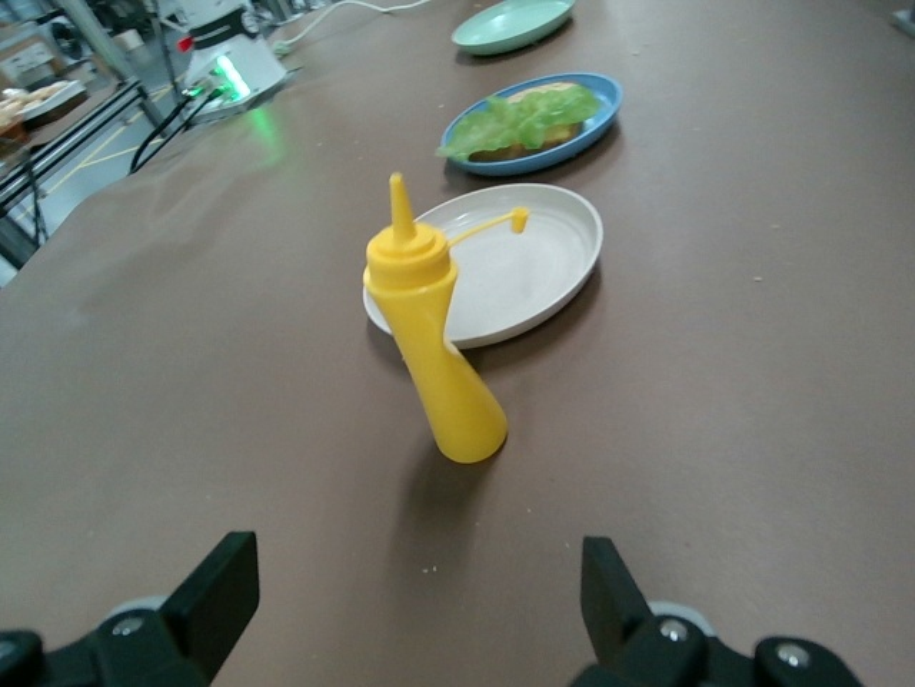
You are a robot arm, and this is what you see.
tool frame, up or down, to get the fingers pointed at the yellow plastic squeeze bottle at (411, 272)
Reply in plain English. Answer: To aim directly at the yellow plastic squeeze bottle at (411, 272), the end effector must shift, in its own frame, up.
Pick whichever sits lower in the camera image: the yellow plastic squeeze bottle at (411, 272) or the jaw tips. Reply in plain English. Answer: In the camera image, the jaw tips appear lower than the yellow plastic squeeze bottle at (411, 272).
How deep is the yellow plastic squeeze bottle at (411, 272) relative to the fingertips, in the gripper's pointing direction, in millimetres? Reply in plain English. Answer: Along the gripper's pointing direction, the yellow plastic squeeze bottle at (411, 272) lies ahead of the fingertips by 98 millimetres.
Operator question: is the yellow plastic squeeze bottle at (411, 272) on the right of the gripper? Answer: No.
